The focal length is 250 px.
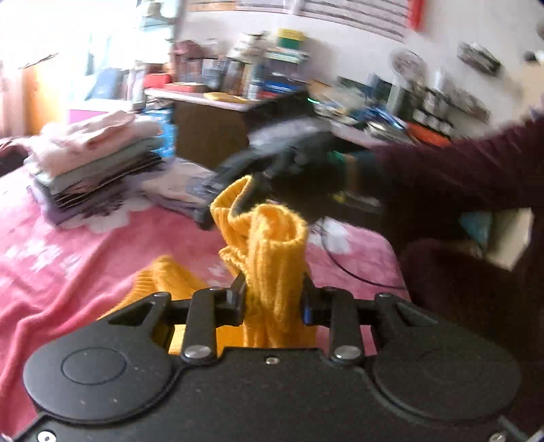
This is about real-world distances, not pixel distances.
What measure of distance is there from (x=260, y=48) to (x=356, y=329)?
1.48m

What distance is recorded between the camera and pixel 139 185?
443 millimetres

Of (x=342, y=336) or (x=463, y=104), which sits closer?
(x=342, y=336)

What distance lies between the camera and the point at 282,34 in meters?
1.12

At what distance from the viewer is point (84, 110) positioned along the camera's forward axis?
1.37 metres

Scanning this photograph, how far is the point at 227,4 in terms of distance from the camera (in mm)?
1151

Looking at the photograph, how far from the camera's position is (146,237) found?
39.4 cm

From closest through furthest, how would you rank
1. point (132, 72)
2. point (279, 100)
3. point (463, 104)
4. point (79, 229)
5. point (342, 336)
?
point (342, 336), point (279, 100), point (79, 229), point (463, 104), point (132, 72)

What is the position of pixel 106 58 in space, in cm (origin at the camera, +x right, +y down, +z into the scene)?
(-115.4, -111.3, 119.8)

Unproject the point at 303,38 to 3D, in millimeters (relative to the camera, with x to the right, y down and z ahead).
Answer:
(158, -970, 1108)

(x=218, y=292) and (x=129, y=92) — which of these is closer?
(x=218, y=292)

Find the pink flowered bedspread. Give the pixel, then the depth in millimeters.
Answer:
(68,272), 266 millimeters

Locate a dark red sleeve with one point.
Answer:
(458, 177)

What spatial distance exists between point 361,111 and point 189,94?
2.732ft

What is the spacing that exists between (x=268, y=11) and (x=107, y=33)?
1.13 meters

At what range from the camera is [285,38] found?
1.12m

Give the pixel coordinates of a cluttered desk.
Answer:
(217,115)

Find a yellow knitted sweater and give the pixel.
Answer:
(272, 251)

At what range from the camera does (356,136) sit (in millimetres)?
937

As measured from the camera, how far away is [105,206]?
41.7 centimetres

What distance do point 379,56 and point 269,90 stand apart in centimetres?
65.3
